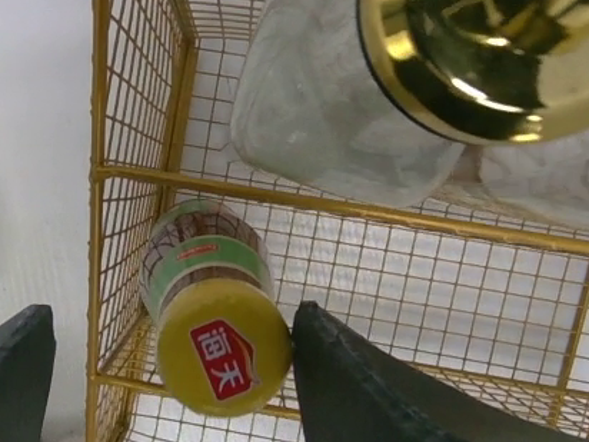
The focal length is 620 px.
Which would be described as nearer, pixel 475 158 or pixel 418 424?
pixel 418 424

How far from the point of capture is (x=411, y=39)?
0.076m

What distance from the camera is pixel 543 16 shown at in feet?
0.227

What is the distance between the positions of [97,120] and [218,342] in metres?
0.069

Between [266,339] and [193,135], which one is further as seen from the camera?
[193,135]

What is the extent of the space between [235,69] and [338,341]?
0.268 meters

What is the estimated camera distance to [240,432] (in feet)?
1.257

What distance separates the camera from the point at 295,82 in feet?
0.434

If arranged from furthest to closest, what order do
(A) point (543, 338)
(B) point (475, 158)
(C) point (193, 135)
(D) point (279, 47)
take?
(A) point (543, 338), (C) point (193, 135), (B) point (475, 158), (D) point (279, 47)

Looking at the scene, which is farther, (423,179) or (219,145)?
(219,145)

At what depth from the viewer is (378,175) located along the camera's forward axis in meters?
0.147

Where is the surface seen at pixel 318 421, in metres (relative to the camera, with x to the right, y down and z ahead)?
(0.004, 0.040, 0.123)

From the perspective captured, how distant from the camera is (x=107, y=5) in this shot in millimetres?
146

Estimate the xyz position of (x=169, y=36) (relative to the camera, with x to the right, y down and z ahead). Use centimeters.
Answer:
(-5.9, -8.6, 28.6)

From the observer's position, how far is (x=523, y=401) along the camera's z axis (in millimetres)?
380

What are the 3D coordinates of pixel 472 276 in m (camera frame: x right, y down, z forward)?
(0.100, 0.033, 0.383)

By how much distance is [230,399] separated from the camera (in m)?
0.136

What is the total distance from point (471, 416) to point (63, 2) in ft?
1.148

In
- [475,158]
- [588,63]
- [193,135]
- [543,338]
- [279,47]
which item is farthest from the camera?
[543,338]

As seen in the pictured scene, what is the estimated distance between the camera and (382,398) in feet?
0.301

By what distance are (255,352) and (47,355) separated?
0.151 feet

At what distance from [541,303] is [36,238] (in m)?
0.303
